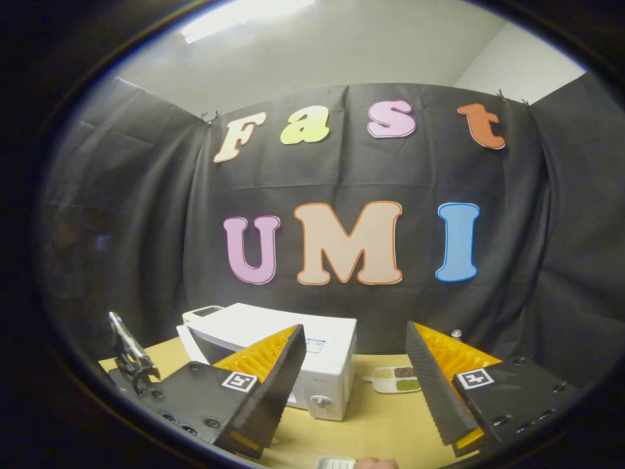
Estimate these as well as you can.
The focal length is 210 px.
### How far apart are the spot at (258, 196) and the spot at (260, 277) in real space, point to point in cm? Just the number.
36.6

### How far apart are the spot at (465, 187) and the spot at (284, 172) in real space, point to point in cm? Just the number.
69.3

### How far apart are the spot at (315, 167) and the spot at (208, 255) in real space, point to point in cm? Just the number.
65.1

